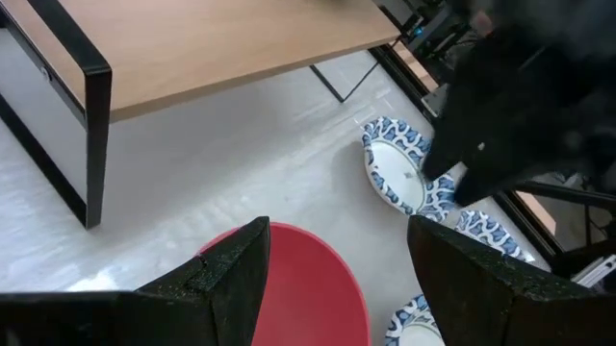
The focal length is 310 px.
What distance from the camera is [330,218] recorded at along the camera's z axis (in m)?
0.406

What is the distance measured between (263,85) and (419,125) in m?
0.365

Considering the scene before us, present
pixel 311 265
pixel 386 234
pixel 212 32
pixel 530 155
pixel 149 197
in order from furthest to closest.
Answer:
pixel 386 234
pixel 149 197
pixel 311 265
pixel 212 32
pixel 530 155

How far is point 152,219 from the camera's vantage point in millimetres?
289

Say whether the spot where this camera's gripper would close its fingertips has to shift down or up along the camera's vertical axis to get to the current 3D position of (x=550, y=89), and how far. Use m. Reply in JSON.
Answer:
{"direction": "up", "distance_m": 0.063}

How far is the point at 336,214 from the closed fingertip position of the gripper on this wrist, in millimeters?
308

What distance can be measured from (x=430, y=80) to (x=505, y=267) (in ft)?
2.776

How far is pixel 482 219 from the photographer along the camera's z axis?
1.724 ft

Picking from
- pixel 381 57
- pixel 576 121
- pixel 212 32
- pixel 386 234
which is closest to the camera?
pixel 576 121

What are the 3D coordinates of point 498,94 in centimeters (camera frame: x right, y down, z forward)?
(10.3, -4.5, 17.0)

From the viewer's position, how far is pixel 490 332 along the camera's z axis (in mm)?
65

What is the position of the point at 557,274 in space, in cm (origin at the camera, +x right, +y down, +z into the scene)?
(51.4, 20.3, 64.2)

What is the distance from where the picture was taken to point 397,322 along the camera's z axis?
322mm

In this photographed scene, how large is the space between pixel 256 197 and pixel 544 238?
659mm

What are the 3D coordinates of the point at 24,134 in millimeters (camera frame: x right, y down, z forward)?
(-247, -37, 266)

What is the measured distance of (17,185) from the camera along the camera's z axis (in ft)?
0.813

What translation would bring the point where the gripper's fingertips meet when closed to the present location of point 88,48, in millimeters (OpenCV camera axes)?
(-107, -75, 24)

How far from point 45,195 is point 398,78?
2.204 feet

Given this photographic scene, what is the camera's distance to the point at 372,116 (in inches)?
23.01

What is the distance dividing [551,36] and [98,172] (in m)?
0.258

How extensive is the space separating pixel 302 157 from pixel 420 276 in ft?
1.139

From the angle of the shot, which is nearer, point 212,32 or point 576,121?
point 576,121

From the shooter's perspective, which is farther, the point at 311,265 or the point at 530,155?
the point at 311,265

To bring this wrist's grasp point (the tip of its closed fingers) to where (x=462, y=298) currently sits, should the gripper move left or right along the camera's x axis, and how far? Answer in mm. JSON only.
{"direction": "right", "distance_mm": 26}

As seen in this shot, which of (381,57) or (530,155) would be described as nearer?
(530,155)

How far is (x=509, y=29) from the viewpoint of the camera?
151 millimetres

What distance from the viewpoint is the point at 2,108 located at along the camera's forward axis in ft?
0.878
